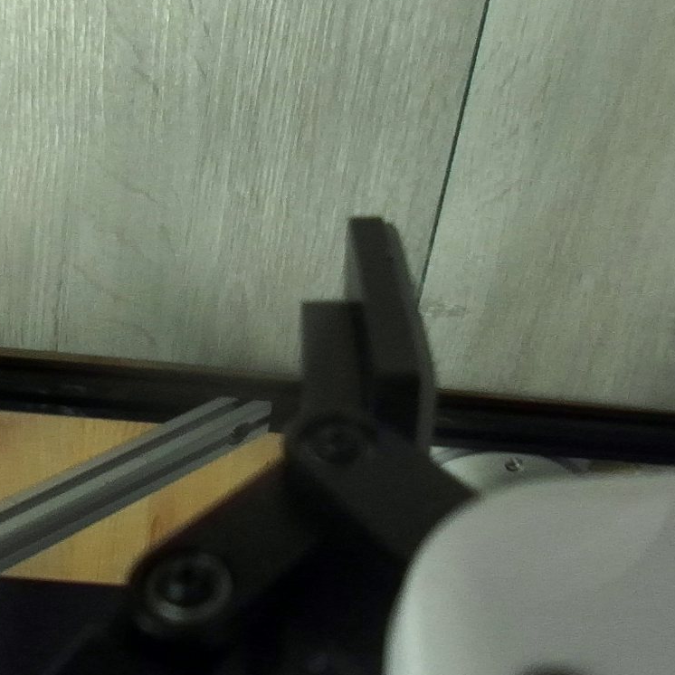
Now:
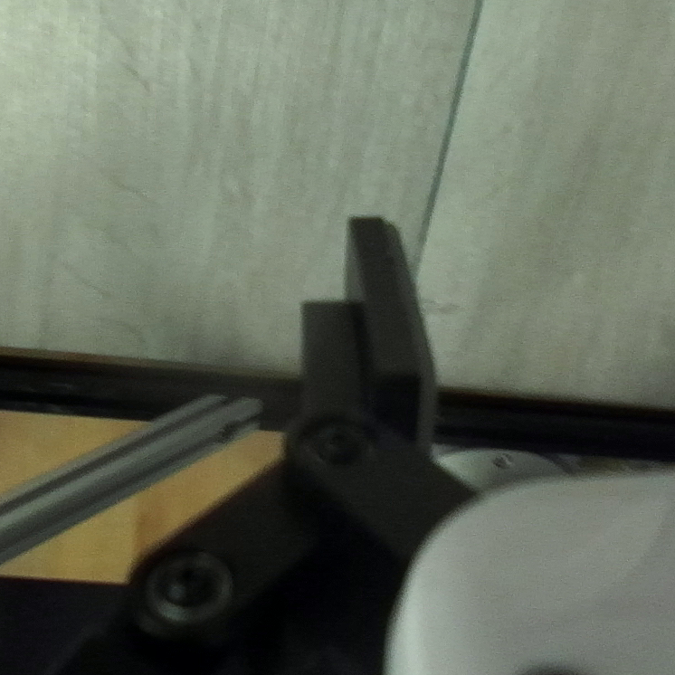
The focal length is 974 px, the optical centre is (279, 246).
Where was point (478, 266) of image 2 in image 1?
[486, 268]
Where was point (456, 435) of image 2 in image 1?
[465, 438]
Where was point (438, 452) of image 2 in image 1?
[442, 454]
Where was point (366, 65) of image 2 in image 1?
[373, 68]
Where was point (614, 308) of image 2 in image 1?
[622, 310]
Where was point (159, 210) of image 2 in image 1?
[168, 212]
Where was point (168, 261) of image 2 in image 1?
[177, 263]
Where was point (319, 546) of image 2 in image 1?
on the gripper
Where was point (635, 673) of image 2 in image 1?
on the gripper
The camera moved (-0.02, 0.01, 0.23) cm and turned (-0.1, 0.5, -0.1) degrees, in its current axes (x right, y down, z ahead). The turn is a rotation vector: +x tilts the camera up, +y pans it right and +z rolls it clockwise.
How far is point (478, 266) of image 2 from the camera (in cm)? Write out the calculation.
In image 1: (486, 268)
Lens distortion: small
Without the rotation = (486, 268) rotated by (0.1, -0.5, 0.1) degrees = (477, 267)
Disparity in x = 477 - 478 = -1 px, too small to triangulate
Estimated depth ≈ 47.7 cm
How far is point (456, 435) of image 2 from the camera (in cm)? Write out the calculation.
In image 1: (465, 438)
Lens distortion: small
Without the rotation = (465, 438) rotated by (0.1, -0.5, 0.1) degrees = (456, 436)
Disparity in y = 436 - 435 = 1 px, too small to triangulate
Estimated depth ≈ 52.8 cm
